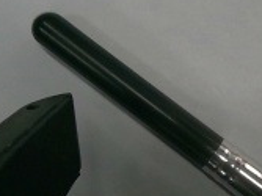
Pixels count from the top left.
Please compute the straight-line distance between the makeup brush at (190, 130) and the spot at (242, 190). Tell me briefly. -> Looks like 26mm.
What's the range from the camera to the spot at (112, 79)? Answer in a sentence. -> It's 116mm away.
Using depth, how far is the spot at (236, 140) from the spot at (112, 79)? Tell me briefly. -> approx 48mm
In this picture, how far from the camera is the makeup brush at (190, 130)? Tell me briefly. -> Roughly 110mm.
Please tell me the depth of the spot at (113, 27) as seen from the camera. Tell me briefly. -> About 126mm from the camera.
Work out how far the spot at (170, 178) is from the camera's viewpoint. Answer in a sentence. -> It's 122mm away.
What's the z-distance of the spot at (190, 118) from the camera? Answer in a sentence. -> I'd say 111mm.
